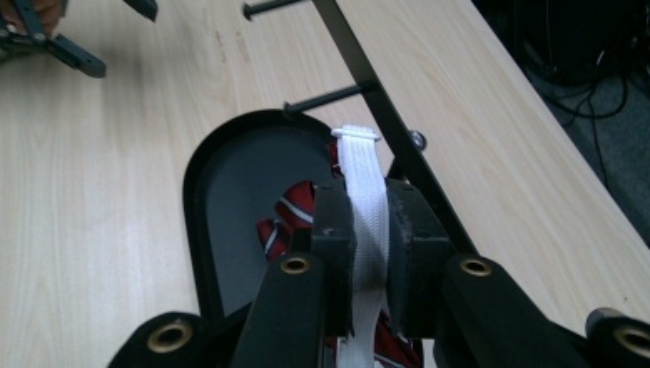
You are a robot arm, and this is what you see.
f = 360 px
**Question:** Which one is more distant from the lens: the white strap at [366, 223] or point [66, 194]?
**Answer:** Point [66, 194], I'd say.

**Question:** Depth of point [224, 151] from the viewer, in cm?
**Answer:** Its depth is about 36.2 cm.

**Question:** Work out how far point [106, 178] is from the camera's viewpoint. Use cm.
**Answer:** 34.6 cm.

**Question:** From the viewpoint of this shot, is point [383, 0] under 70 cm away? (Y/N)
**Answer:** Y.

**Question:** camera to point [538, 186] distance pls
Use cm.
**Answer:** Around 37.0 cm.

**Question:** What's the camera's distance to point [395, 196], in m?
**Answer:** 0.094 m.

